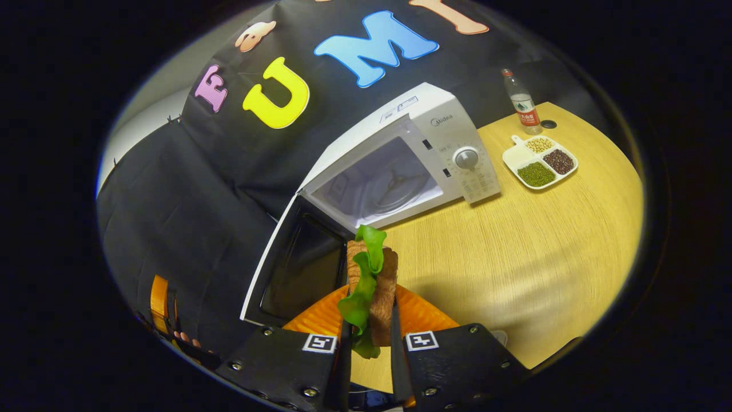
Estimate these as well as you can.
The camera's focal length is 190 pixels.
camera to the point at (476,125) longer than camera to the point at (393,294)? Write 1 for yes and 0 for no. 1
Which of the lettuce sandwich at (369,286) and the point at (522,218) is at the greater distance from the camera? The point at (522,218)
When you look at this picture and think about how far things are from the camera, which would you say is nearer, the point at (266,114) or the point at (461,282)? The point at (461,282)
